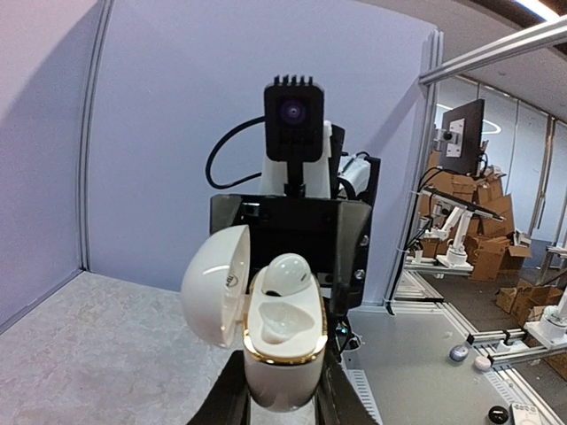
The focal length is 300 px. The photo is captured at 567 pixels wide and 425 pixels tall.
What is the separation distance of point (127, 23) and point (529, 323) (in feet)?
5.463

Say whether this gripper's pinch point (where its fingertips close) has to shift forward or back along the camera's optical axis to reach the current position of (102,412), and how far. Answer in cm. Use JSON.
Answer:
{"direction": "forward", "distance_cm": 27.7}

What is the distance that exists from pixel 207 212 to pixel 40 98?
1.877ft

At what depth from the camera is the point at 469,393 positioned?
51.0 cm

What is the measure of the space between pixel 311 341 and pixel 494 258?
14.221 feet

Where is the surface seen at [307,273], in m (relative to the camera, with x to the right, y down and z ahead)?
(0.008, 0.020, 0.093)

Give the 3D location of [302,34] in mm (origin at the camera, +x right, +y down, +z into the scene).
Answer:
(60, -493, 754)

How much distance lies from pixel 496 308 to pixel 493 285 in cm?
79.4

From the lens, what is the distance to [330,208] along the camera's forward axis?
0.190 meters

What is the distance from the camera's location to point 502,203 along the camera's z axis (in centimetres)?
351.1

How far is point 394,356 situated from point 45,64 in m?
1.155

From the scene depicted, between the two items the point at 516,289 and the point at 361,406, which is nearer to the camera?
the point at 361,406

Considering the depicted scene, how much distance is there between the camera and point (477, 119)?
646 mm

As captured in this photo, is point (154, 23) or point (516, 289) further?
point (516, 289)

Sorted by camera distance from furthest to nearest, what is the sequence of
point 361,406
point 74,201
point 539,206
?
point 539,206
point 74,201
point 361,406

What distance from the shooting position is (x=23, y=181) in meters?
0.557

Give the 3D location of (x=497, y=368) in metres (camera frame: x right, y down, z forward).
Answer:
(0.578, 0.427, 0.585)

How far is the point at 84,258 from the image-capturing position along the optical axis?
0.871m

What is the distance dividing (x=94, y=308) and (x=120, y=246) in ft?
0.856

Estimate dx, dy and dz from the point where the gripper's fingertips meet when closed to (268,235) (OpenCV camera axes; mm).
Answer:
(-9, -35, 112)

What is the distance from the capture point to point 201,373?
53.4 centimetres

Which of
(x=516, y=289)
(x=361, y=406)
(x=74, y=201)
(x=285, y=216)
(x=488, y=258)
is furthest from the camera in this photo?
(x=488, y=258)

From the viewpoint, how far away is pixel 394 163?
0.833 meters

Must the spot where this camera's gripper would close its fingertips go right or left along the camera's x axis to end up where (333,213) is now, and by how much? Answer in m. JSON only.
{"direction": "right", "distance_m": 0.033}

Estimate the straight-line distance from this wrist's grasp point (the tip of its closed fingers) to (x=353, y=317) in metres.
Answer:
0.823

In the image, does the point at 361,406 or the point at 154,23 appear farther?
the point at 154,23

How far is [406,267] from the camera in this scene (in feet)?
4.136
